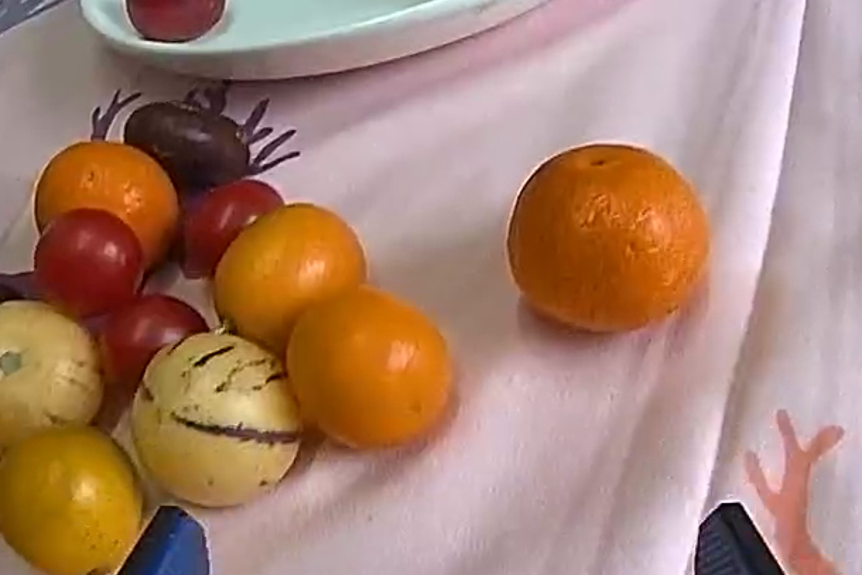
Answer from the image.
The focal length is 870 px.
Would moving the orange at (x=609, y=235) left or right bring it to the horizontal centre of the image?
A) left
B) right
A
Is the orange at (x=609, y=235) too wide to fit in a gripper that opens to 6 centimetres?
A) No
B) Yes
A
